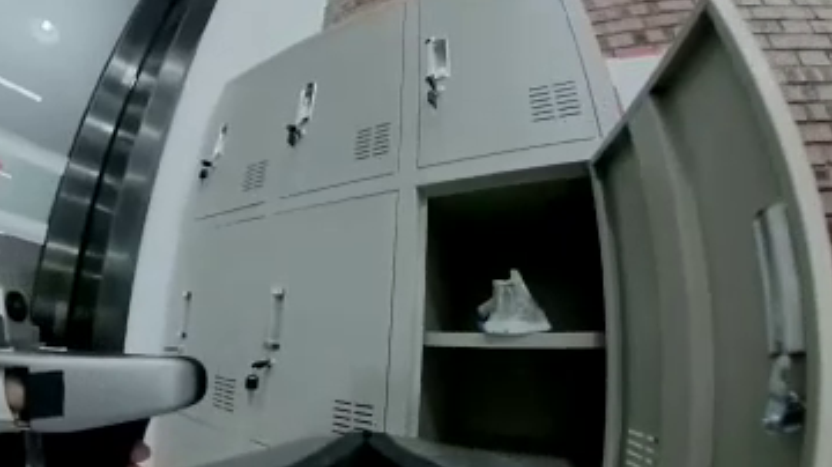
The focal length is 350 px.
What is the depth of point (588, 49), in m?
0.425
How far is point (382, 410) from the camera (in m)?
0.451
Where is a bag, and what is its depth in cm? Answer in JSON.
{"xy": [511, 301], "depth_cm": 44.7}
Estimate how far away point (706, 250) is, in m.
0.212
